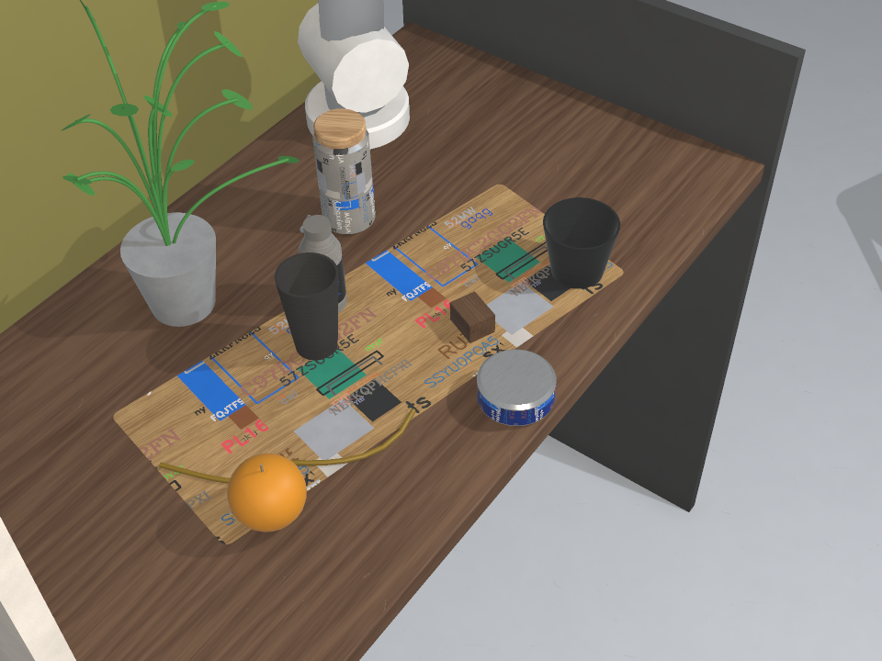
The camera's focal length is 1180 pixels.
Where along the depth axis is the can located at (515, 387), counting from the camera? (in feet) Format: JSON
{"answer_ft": 4.1}
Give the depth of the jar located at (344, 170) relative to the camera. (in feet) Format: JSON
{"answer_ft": 4.5}
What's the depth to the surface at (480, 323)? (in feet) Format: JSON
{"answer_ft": 4.4}
